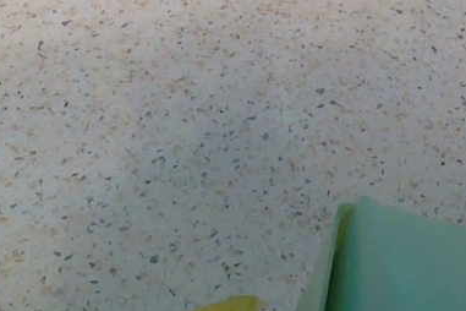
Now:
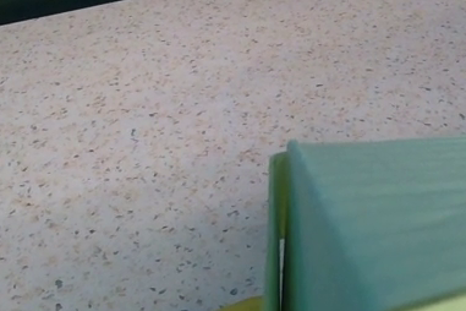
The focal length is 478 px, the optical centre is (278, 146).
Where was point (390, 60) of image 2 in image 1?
out of view
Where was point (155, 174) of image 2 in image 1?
[66, 104]
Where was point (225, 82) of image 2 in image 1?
out of view
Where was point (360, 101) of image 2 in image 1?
[320, 21]
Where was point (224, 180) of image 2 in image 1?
[150, 116]
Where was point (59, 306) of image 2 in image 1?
out of view
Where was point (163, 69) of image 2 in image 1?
out of view
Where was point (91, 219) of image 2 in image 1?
out of view
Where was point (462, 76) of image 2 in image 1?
out of view
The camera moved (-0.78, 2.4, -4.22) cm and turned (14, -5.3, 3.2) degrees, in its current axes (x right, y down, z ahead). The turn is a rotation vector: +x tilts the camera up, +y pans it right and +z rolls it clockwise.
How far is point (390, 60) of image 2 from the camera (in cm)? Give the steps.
Same point in image 1: out of view, so can't triangulate
Estimated depth ≈ 34.2 cm
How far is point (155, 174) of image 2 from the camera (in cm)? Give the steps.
Same point in image 1: (66, 104)
Lens distortion: small
Corrected for the turn = (66, 104) rotated by (-14, 5.3, -3.2) degrees = (116, 231)
Disparity in y = 231 - 174 = 57 px
Pixels from centre = 231 - 146 = 85 px
Depth = (focal length * move down - pixels from centre * move ahead) / disparity = (478 * 2.4 - 85 * (-4.22)) / 57 = (1147.2 - (-358.7)) / 57 = 1505.9 / 57 = 26.4 cm
